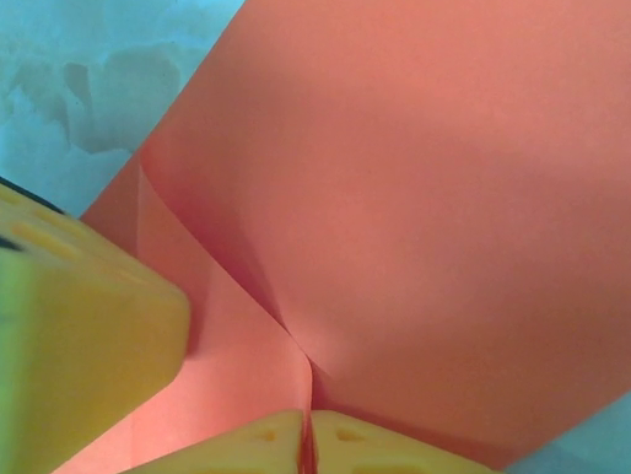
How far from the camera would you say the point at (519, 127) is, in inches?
3.0 inches.
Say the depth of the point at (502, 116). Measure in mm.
The point at (502, 116) sits about 78 millimeters away.
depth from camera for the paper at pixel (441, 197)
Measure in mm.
It's 82 millimeters away.
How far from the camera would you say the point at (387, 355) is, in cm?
8.5 centimeters, roughly.
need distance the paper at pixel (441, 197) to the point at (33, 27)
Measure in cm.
The distance is about 11.7 centimeters.
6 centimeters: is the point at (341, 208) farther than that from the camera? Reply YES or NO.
YES.
